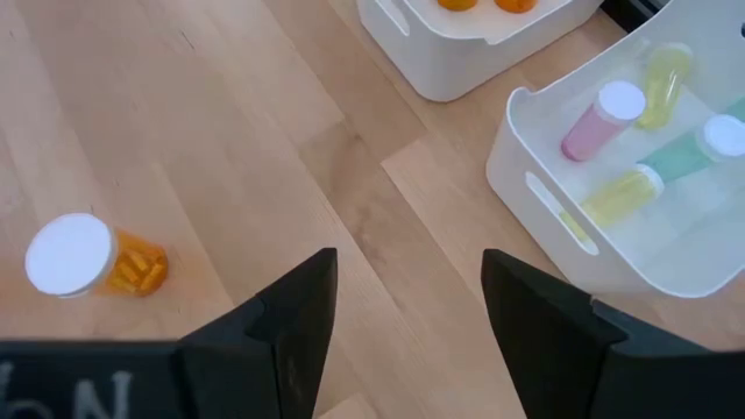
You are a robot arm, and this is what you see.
What tool-frame translation puts the tip on the yellow bottle @ (671, 59)? Answer in inches. Count right and up and forward as positive.
8.5, 2.5, 8.3
Lateral shift needed to align the end effector with the round cap @ (622, 100)? Answer in inches. Count right as positive.
5.6
Camera view: the white cap @ (71, 255) left or right of the gripper?
left
Compute the depth of the round cap @ (622, 100) in camera coordinates. Answer in inches.
9.1
How far does the hand need to go straight ahead to be even with the white cap @ (71, 255)? Answer in inches.
3.4
